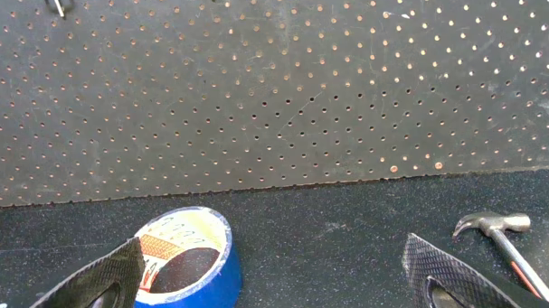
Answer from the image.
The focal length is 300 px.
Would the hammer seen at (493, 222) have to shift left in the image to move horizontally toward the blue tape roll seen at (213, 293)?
yes
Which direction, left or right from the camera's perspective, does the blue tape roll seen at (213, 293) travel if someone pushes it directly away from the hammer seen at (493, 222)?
left
